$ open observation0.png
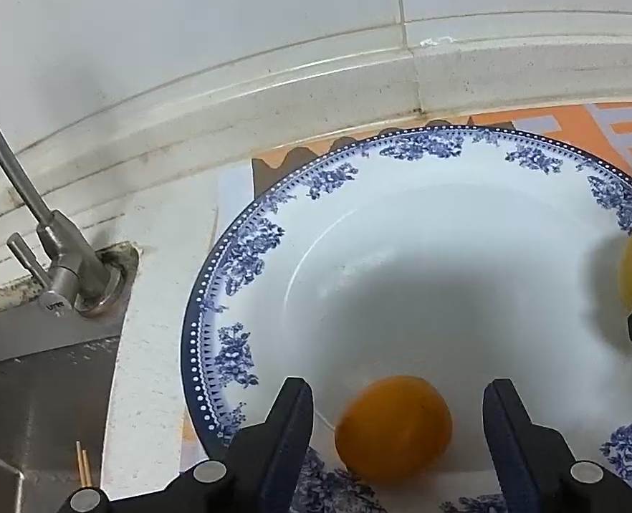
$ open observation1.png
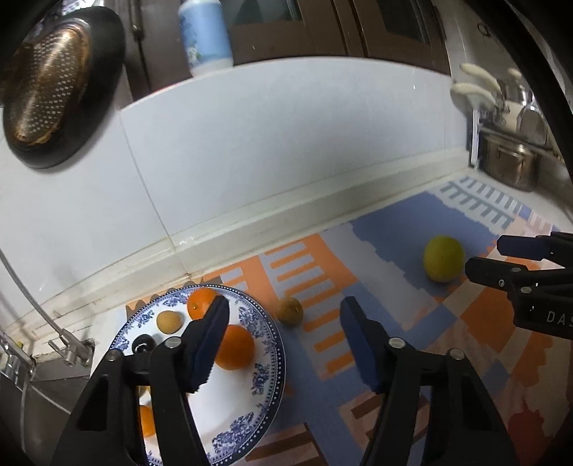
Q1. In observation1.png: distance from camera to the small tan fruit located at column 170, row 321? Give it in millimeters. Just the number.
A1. 206

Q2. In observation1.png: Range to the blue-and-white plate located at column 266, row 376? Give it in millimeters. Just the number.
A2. 152

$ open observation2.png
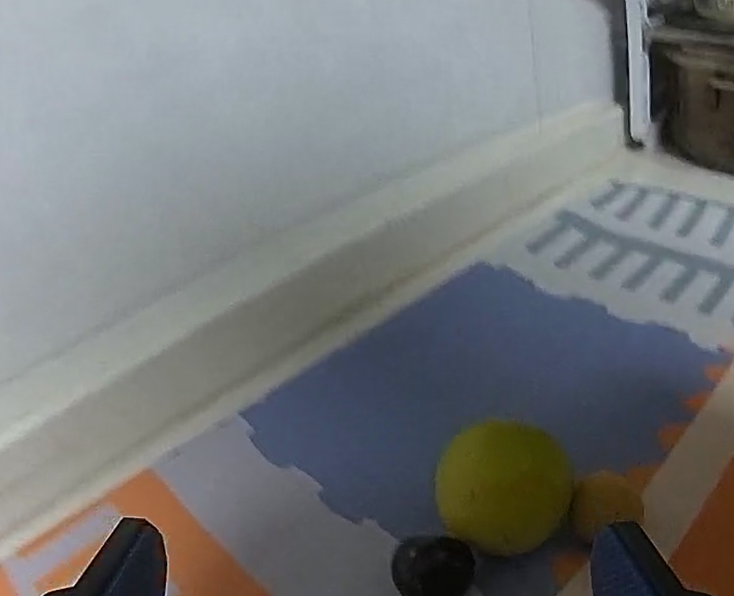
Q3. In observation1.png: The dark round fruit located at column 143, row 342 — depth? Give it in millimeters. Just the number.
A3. 179

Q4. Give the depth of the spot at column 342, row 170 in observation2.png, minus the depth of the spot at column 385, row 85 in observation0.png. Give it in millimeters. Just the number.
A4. 119

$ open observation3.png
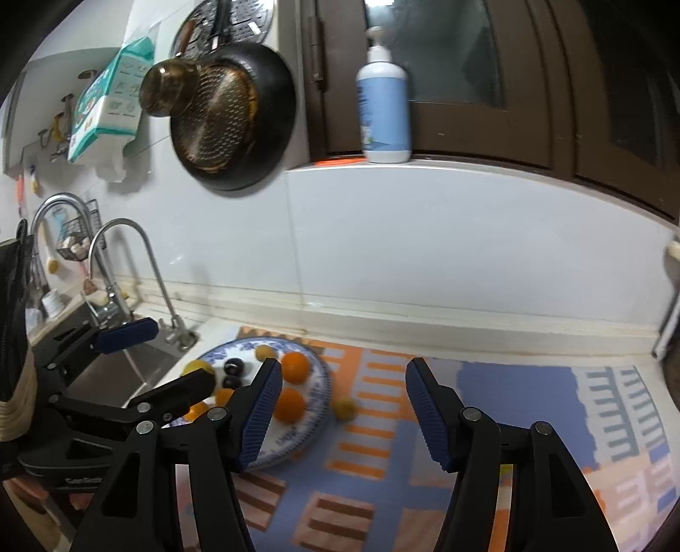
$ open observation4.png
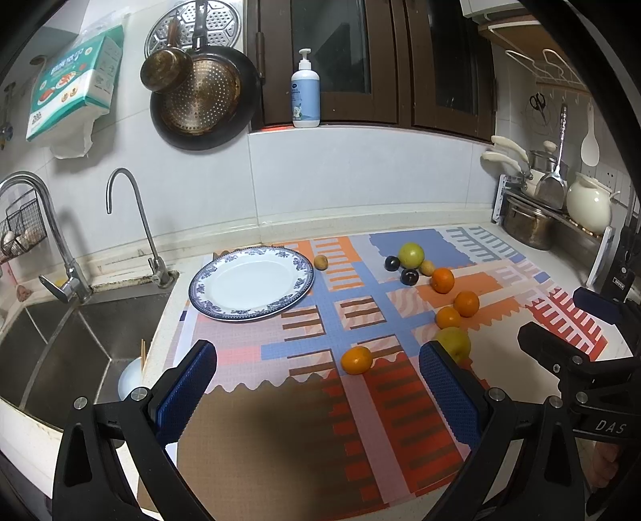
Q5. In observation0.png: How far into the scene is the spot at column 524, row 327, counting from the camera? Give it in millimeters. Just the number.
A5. 149

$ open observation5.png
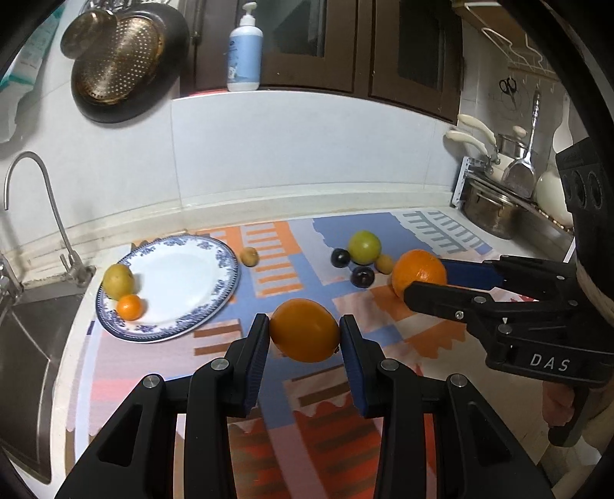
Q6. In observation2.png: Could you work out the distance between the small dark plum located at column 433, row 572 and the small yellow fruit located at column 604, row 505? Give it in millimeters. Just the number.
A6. 64

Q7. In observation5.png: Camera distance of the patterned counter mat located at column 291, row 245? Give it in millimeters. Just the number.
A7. 378

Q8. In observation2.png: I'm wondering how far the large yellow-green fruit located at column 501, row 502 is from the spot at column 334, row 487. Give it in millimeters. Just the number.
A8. 88

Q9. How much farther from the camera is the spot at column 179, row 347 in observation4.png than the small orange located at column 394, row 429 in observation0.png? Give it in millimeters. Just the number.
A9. 182

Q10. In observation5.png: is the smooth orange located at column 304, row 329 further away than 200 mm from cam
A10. no

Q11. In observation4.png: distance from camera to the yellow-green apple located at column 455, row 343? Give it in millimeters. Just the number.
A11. 233

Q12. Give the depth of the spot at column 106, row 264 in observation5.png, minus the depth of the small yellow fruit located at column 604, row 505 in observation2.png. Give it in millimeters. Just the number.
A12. 111

